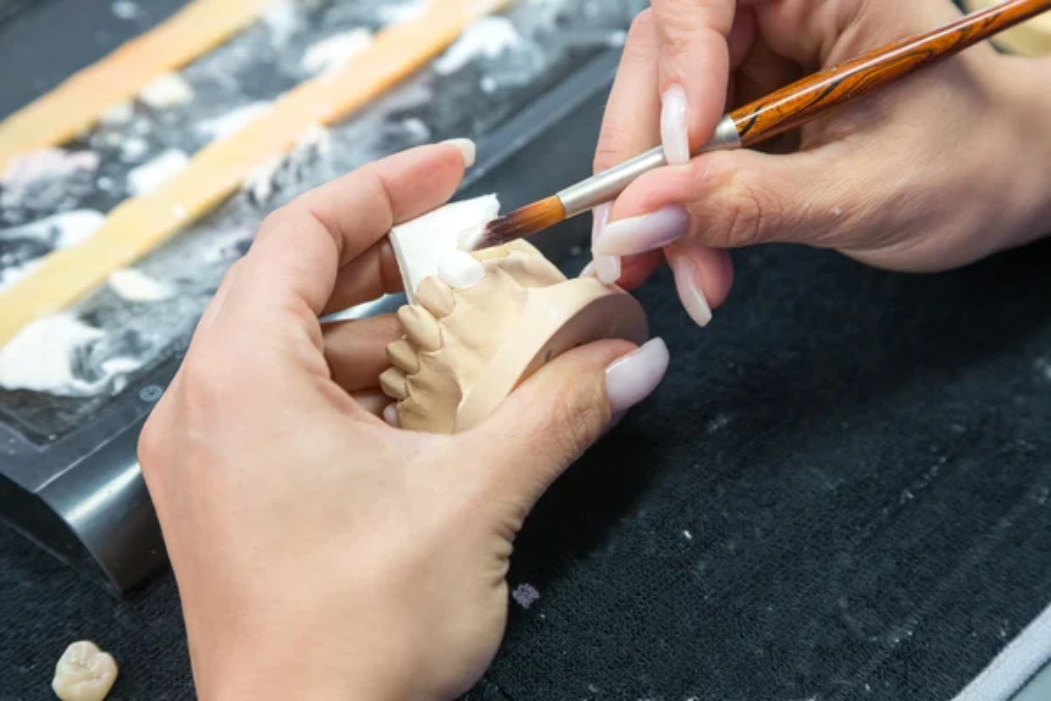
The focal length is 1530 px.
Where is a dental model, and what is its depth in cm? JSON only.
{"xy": [486, 319], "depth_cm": 32.7}
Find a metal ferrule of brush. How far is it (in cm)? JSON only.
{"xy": [634, 170], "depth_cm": 32.9}
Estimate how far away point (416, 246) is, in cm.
33.9
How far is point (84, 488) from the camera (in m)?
0.35
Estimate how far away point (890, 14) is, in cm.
34.4
